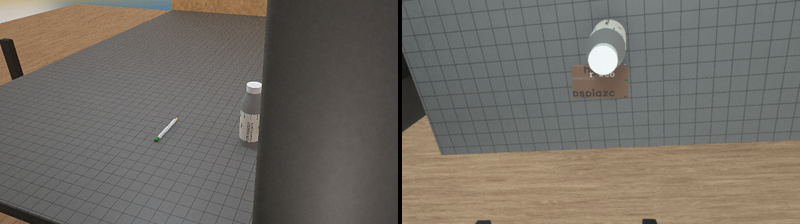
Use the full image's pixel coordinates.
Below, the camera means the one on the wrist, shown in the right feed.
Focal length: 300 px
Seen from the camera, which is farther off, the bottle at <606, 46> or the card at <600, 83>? the card
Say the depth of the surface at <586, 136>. around 50 centimeters
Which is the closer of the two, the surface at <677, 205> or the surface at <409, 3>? the surface at <409, 3>
